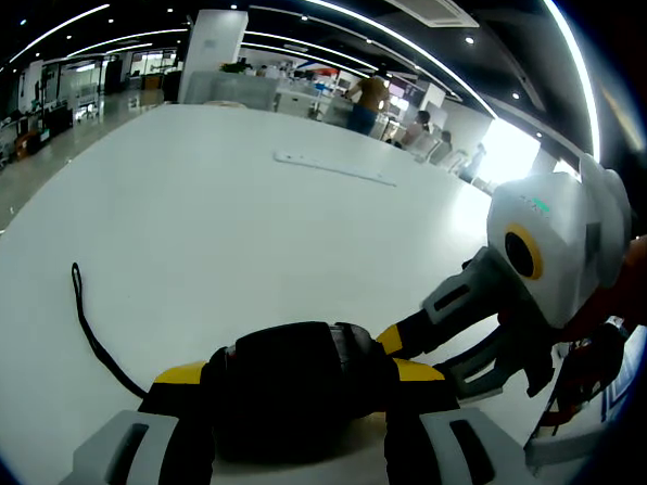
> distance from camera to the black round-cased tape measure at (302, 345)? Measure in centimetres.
Approximately 7.7 centimetres.
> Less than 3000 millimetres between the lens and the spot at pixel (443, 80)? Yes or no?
no
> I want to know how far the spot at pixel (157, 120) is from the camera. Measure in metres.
About 0.475 metres from the camera.
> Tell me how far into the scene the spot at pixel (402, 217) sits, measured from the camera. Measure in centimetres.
Its depth is about 40.7 centimetres.
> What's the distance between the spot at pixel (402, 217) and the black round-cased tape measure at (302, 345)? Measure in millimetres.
approx 373 millimetres
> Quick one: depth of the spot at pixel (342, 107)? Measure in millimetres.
Depth: 2823 millimetres.
